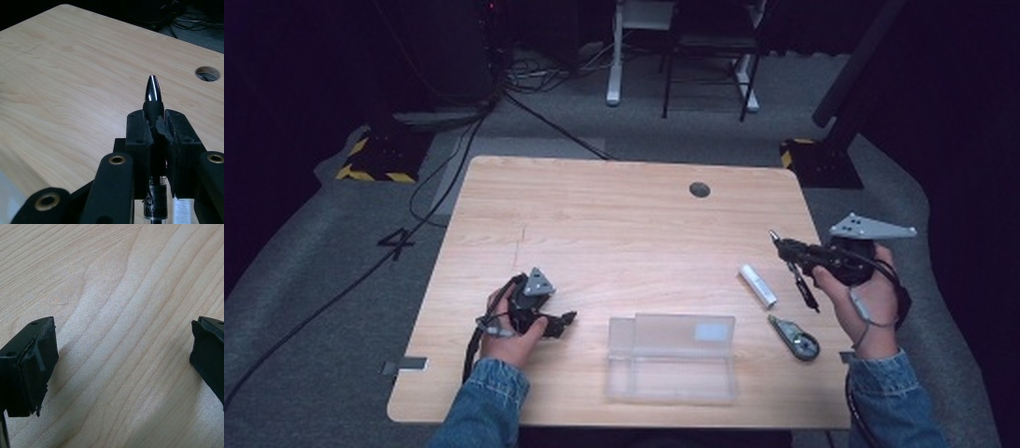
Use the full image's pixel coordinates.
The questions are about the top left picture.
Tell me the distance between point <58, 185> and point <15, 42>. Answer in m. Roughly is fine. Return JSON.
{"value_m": 0.43}
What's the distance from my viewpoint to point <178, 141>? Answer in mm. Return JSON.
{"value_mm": 75}
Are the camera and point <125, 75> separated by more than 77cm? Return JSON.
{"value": false}
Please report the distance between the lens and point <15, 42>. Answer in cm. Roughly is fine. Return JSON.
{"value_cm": 56}
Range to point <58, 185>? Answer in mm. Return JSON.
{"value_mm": 283}
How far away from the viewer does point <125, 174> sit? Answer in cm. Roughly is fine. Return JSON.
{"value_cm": 6}
